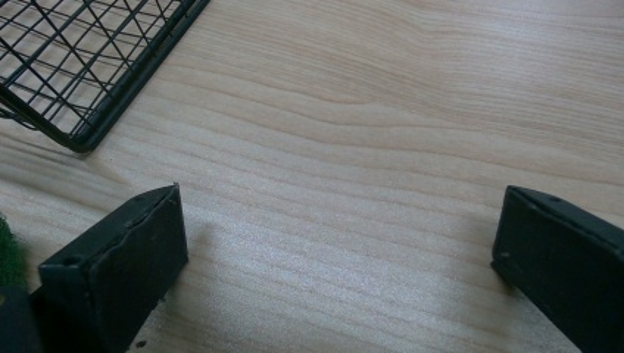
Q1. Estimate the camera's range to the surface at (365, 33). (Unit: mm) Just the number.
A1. 139

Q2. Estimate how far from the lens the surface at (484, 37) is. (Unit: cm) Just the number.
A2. 13.8

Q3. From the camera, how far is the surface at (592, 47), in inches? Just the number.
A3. 5.3

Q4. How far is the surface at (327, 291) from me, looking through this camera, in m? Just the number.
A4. 0.092

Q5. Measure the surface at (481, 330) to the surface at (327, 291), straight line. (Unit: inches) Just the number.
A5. 1.7

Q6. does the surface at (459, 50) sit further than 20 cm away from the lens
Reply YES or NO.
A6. NO.

